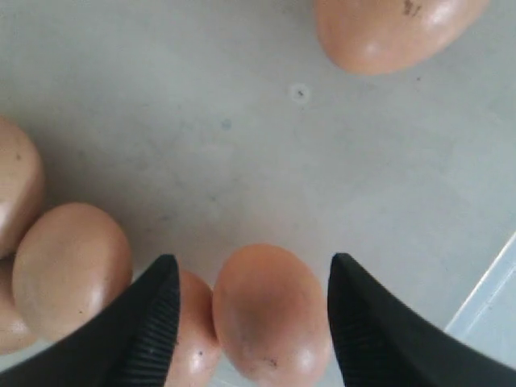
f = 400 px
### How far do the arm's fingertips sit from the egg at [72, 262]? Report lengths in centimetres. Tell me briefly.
Distance from the fingertips to the egg at [72, 262]: 6.9 centimetres.

